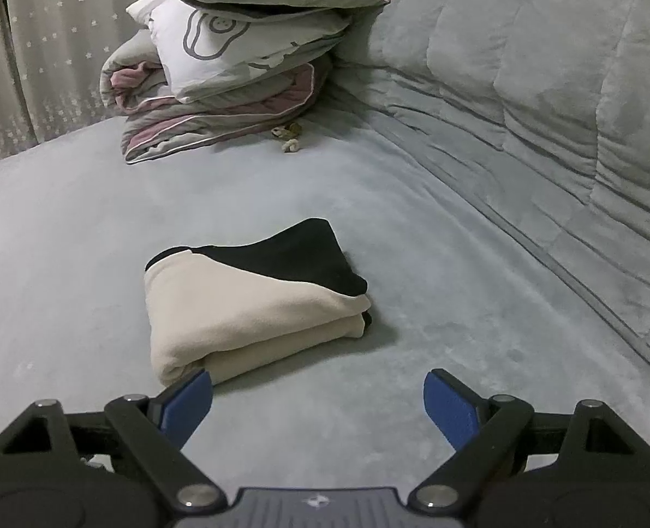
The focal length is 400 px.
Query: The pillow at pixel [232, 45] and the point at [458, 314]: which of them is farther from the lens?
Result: the pillow at pixel [232, 45]
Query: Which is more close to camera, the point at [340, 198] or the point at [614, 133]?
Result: the point at [614, 133]
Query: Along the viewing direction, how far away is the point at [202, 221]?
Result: approx. 55.9 cm
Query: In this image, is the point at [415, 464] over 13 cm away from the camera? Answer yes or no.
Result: yes
